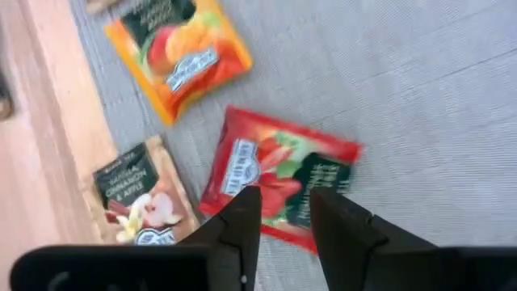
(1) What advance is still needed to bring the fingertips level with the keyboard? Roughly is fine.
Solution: I don't see a keyboard.
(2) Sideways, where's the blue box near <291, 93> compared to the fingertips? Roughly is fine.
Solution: No blue box in view, so I can't say.
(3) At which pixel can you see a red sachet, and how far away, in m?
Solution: <279, 173>, 0.14 m
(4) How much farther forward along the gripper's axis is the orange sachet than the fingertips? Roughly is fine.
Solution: approximately 0.07 m
